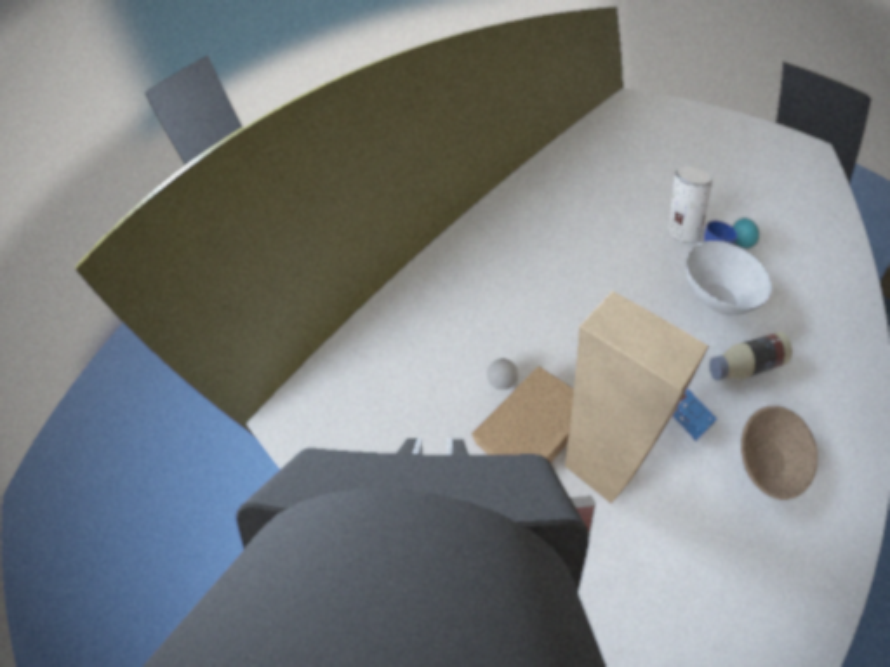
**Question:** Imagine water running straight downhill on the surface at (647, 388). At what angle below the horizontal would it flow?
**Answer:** 90°

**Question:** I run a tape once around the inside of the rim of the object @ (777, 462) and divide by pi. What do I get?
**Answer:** 0.105 meters

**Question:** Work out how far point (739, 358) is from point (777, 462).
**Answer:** 0.137 meters

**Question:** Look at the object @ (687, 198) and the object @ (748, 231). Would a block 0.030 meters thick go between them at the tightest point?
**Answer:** yes

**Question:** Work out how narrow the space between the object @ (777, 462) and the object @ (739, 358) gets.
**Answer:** 0.050 meters

